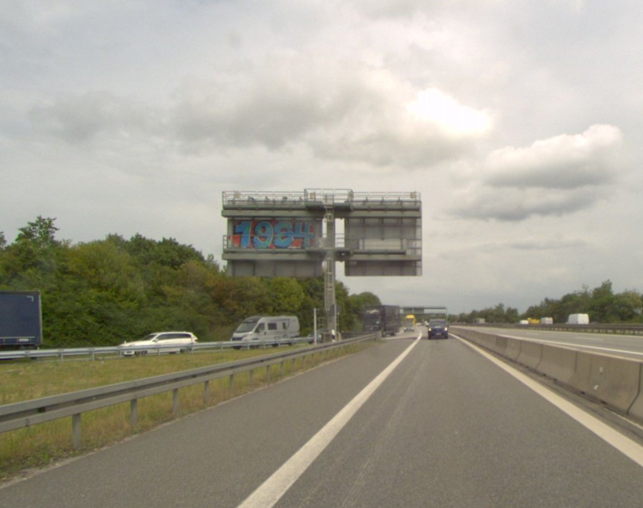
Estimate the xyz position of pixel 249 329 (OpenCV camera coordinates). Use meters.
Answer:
(-5.23, 5.92, 41.71)

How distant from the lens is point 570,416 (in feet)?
25.1

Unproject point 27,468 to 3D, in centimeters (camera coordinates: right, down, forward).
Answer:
(-362, 276, 713)

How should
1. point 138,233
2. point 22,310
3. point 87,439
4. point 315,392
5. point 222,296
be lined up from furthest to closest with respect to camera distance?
point 138,233, point 222,296, point 22,310, point 315,392, point 87,439

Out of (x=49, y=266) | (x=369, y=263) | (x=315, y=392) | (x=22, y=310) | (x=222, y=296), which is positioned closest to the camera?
(x=315, y=392)

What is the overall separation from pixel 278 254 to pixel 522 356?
2469cm

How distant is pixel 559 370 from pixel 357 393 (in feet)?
16.2

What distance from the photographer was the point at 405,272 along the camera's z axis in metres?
38.2

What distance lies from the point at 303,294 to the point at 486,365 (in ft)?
141

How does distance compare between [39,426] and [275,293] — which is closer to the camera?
[39,426]

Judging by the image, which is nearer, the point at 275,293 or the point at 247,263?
the point at 247,263

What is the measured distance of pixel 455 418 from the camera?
8.12m

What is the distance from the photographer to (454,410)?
877cm

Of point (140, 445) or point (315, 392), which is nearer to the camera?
point (140, 445)

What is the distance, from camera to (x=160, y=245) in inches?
2818

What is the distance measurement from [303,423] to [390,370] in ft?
29.1

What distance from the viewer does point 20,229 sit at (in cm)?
4603

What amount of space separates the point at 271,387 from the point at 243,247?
26398 mm

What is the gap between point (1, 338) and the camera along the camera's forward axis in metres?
31.3

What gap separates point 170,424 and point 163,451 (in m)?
2.23

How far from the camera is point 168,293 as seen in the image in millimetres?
48244

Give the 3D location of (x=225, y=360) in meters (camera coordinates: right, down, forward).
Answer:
(-4.63, 5.42, 27.05)

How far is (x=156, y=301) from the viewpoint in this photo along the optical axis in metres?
47.1
